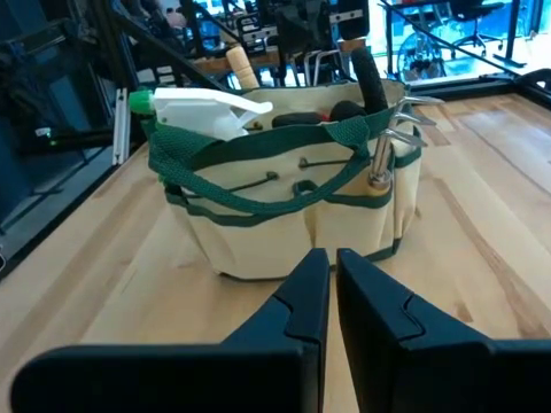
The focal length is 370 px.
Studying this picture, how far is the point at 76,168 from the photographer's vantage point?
3.045 meters

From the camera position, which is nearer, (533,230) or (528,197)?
(533,230)

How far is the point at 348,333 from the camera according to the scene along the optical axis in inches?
3.57

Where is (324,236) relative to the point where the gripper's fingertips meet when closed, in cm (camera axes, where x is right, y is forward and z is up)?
(1.8, 16.9, -0.5)

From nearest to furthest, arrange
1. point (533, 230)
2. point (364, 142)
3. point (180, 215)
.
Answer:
point (364, 142) < point (180, 215) < point (533, 230)

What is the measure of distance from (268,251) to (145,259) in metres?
0.173

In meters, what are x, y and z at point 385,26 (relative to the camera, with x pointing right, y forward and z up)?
(1.045, 3.471, 1.710)

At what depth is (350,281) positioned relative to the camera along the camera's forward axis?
8.6 centimetres

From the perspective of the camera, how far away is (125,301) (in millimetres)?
350

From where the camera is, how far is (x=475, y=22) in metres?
3.647

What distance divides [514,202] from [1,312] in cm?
51.7

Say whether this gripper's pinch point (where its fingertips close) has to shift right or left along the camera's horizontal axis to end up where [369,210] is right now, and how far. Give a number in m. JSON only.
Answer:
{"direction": "right", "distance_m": 0.048}

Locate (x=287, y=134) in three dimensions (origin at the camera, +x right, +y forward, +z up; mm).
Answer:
(8, 232, 44)

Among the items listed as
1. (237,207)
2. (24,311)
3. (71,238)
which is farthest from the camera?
(71,238)

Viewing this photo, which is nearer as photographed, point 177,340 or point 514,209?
point 177,340

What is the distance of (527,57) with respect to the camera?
3546mm

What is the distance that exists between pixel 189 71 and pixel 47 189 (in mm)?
2516

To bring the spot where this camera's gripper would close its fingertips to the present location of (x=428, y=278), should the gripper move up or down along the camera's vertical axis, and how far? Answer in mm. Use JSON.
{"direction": "down", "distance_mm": 42}

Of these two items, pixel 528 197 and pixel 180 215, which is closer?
pixel 180 215

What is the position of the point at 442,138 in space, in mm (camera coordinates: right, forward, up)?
(250, 542, 102)

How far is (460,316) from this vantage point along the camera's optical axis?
26.5 centimetres

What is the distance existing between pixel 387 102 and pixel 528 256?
180mm

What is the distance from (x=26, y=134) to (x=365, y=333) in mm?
905

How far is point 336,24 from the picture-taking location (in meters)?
0.531

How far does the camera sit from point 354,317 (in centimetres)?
8.6

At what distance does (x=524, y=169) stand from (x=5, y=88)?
882mm

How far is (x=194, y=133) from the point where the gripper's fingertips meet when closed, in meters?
0.169
